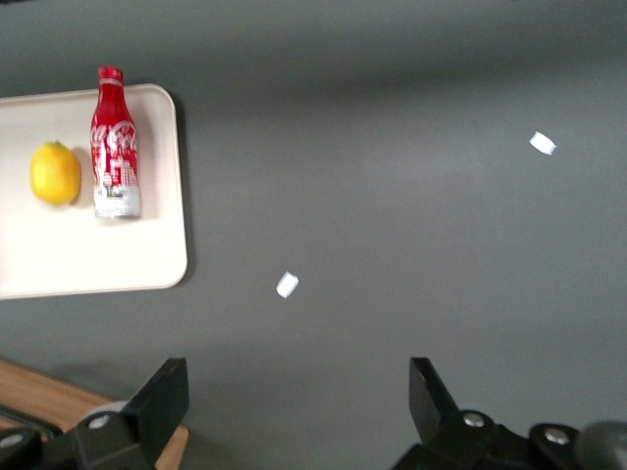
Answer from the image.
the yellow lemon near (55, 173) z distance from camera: 47.2 centimetres
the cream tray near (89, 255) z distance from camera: 50.8 centimetres
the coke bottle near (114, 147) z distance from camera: 46.5 centimetres
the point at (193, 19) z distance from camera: 50.4 centimetres
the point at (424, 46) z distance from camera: 49.2 centimetres
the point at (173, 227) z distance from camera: 50.3 centimetres
